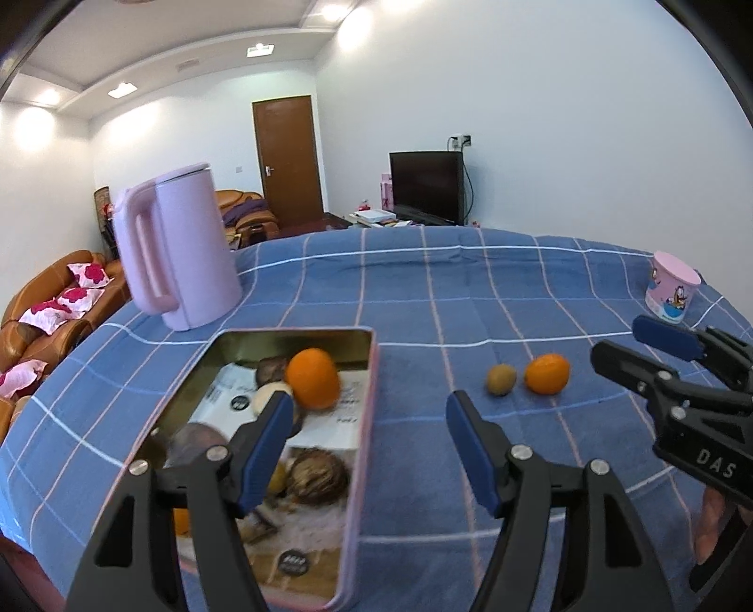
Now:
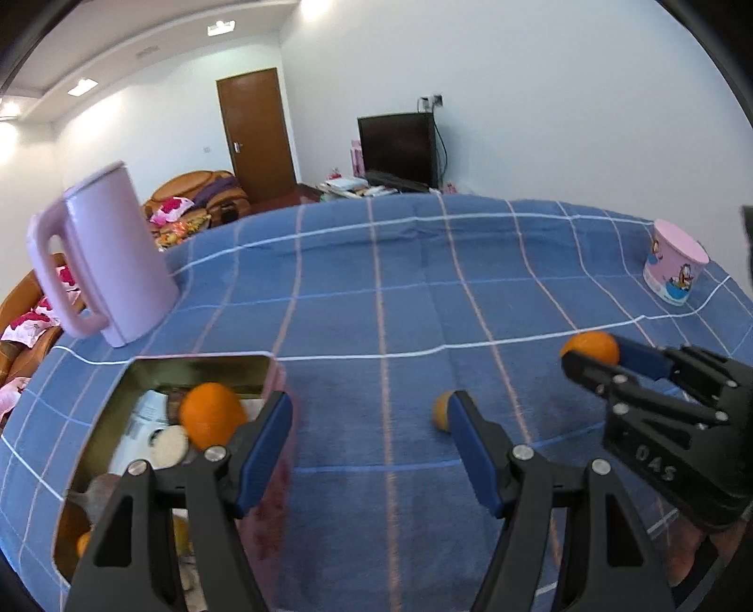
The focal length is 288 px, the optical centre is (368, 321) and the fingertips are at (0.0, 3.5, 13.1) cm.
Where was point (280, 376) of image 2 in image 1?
[377, 346]
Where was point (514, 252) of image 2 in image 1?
[537, 277]
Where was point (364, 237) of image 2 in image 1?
[417, 259]
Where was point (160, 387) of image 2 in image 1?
[241, 361]
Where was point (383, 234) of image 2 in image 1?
[434, 257]
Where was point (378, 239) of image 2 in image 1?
[430, 261]
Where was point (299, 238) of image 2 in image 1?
[364, 255]
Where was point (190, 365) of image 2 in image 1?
[278, 342]
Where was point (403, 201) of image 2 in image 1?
[449, 232]
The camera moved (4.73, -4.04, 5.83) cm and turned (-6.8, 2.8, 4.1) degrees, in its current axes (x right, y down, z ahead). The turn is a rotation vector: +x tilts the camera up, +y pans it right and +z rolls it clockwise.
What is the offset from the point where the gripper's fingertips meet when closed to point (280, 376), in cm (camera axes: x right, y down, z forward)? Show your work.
In image 1: (377, 346)
Lens distortion: small
With the camera's turn undone = (377, 346) rotated by (6.8, -2.8, -4.1) degrees = (363, 312)
Disparity in x = 363 - 280 = 83 px
Pixels from centre = 363 - 368 = -5 px
Depth = (focal length · move right - pixels from centre · move ahead) / disparity = (288 · 4.73 - (-5) · 5.83) / 83 = (1362.24 - (-29.15)) / 83 = 1391.39 / 83 = 16.8 cm
Right of the camera ≈ -5.3 cm
Down from the camera ≈ 3.3 cm
From the fingertips = (right, down, depth) - fingertips = (-5.3, 3.3, 16.8) - (0.0, 3.5, 13.1) = (-5.3, -0.2, 3.7) cm
Between the fingers? no
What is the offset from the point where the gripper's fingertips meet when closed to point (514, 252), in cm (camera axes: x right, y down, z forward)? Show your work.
In image 1: (537, 277)
Lens distortion: noticeable, but triangulation still works here
With the camera's turn undone = (537, 277) rotated by (6.8, -2.8, -4.1) degrees = (518, 231)
Disparity in y = 231 - 252 = -21 px
Pixels from centre = 231 - 321 = -90 px
Depth = (focal length · move down - pixels from centre · move ahead) / disparity = (288 · (-4.04) - (-90) · 5.83) / (-21) = (-1163.52 - (-524.7)) / (-21) = -638.82 / (-21) = 30.4 cm
Right of the camera ≈ 17.3 cm
Down from the camera ≈ -8.3 cm
From the fingertips = (right, down, depth) - fingertips = (17.3, -8.3, 30.4) - (0.0, 3.5, 13.1) = (17.3, -11.8, 17.3) cm
Between the fingers? no
